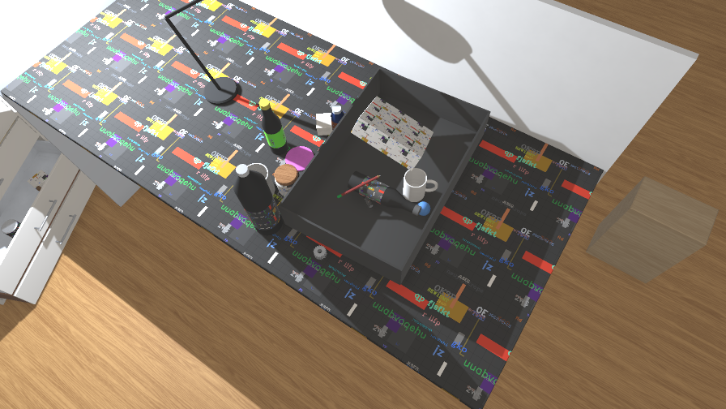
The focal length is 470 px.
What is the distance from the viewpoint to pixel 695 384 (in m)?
2.034

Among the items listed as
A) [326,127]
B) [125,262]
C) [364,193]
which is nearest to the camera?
[364,193]

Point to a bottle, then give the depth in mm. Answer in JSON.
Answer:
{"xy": [273, 129], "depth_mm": 1443}

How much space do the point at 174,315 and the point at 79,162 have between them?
846 mm

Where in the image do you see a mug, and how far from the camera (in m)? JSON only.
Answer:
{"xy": [416, 180], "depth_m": 1.465}

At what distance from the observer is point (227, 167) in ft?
5.082

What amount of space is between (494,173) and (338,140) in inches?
20.22

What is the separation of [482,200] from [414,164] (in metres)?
0.255

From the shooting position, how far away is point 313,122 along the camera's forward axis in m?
1.623

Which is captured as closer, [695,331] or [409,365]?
[409,365]

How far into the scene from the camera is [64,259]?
2.429 metres

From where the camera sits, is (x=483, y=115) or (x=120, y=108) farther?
(x=120, y=108)

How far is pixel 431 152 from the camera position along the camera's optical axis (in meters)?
1.540

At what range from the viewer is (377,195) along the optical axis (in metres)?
1.400

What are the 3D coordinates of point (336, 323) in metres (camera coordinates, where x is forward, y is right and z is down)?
(2.218, -0.125, 0.563)

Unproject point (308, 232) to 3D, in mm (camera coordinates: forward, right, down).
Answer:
(1387, -162, 83)

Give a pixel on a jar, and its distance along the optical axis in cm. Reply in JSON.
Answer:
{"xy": [285, 178], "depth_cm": 138.6}

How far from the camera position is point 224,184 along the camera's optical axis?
1519 mm

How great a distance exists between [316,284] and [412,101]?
712mm

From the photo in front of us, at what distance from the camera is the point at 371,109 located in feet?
4.652

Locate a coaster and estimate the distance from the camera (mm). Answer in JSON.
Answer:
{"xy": [299, 157], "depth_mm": 1551}
